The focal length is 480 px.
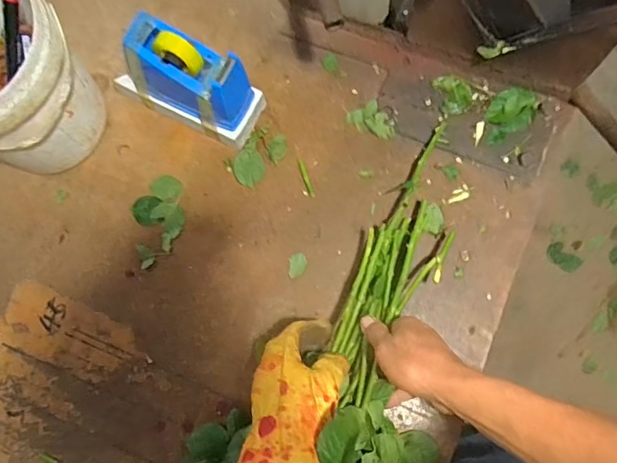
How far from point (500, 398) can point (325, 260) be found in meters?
0.254

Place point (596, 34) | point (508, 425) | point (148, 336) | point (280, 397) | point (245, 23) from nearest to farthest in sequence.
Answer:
point (508, 425) < point (280, 397) < point (596, 34) < point (148, 336) < point (245, 23)

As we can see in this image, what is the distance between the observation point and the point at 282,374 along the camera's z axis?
43.5cm

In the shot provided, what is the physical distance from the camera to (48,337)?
54.6 cm

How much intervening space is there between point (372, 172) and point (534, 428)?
1.100 feet

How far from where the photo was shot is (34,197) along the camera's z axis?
0.590m

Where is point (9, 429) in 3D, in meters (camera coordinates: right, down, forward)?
(-0.351, 0.232, 0.524)

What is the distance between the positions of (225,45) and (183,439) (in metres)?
0.487

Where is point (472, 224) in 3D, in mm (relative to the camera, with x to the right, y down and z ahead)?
(189, -7, 577)

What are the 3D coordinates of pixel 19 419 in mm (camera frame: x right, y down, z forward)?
(-341, 221, 528)

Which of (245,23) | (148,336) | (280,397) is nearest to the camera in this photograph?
(280,397)

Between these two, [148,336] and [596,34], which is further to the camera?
[148,336]

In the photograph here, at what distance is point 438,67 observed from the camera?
0.616 meters

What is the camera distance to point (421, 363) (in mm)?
425

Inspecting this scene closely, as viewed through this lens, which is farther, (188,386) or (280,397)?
(188,386)

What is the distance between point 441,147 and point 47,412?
0.560 m

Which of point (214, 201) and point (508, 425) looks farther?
point (214, 201)

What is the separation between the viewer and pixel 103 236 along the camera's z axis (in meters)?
0.575

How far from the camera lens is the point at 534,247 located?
128.5 centimetres

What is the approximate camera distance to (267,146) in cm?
59.9

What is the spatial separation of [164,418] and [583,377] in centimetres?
108.6

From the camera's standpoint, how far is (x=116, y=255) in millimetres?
571

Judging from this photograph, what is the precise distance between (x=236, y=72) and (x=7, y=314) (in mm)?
397
